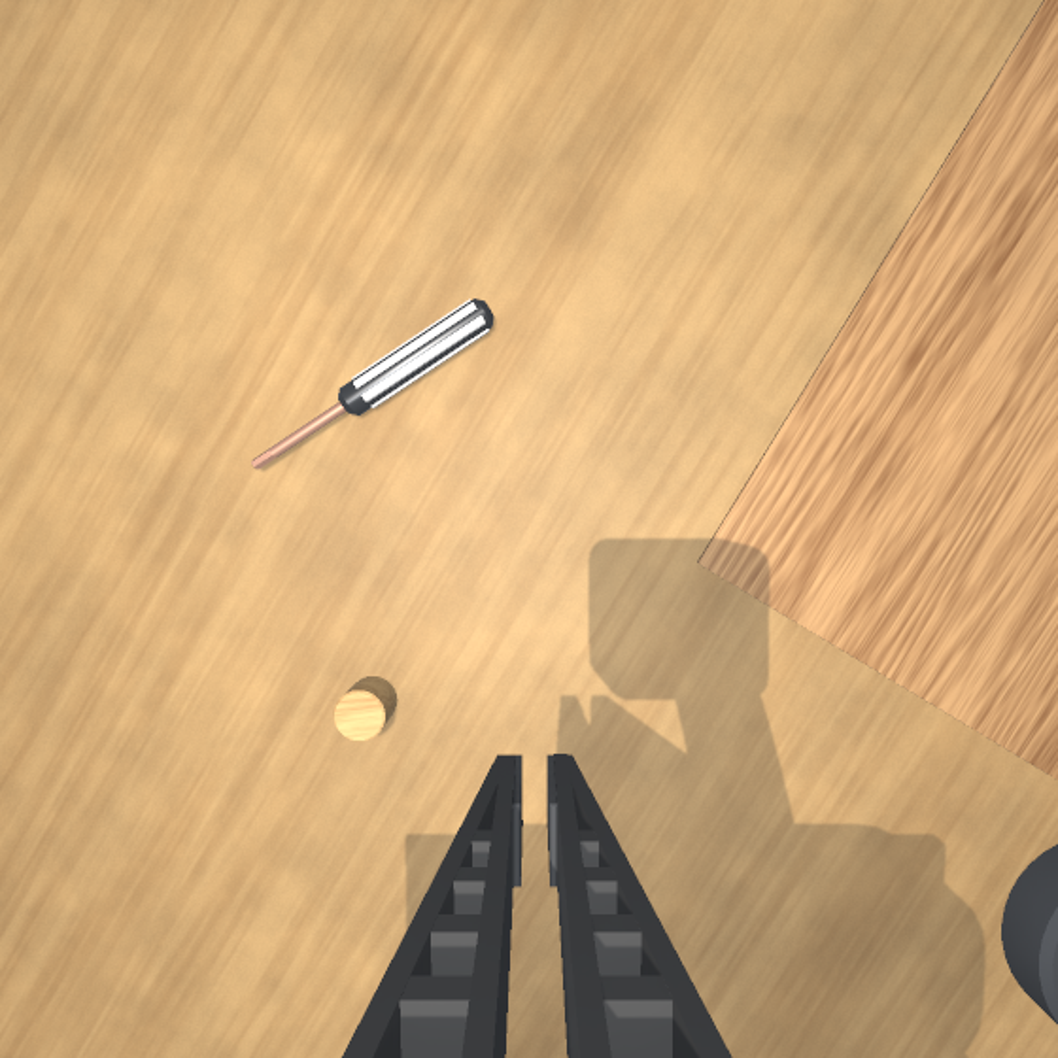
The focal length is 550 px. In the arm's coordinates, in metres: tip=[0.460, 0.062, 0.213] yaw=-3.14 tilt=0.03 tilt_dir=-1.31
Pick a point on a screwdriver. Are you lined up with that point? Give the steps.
Screwdriver: at (397, 369)
Where the gripper would land: (536, 627)
Offset right in the image ≈ -0.059 m
Offset up in the image ≈ 0.113 m
Image right, in the arm's axes = (cos(yaw), sin(yaw)) = (cos(-3.14), sin(-3.14)) = (-1.000, -0.002)
Image up, in the arm's axes = (-sin(yaw), cos(yaw)) = (0.002, -1.000)
Move = offset right × image right + offset up × image up = -0.059 × (-1.000, -0.002) + 0.113 × (0.002, -1.000) = (0.059, -0.113) m
New position = tip + move = (0.460, 0.062) + (0.059, -0.113) = (0.519, -0.051) m
Length of the move = √(0.059² + (-0.113)²) = 0.127 m
Lined up (within 0.02 m)? 0.127 ≥ 0.02, so no
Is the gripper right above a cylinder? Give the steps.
Cylinder: at (365, 709)
Where the gripper would land: (536, 627)
Offset right in the image ≈ -0.072 m
Offset up in the image ≈ -0.031 m
Image right, in the arm's axes = (cos(yaw), sin(yaw)) = (cos(-3.14), sin(-3.14)) = (-1.000, -0.002)
Image up, in the arm's axes = (-sin(yaw), cos(yaw)) = (0.002, -1.000)
Move = offset right × image right + offset up × image up = -0.072 × (-1.000, -0.002) + (-0.031) × (0.002, -1.000) = (0.072, 0.031) m
New position = tip + move = (0.460, 0.062) + (0.072, 0.031) = (0.532, 0.093) m
Length of the move = √(0.072² + 0.031²) = 0.078 m
Lined up (within 0.02 m)? 0.078 ≥ 0.02, so no
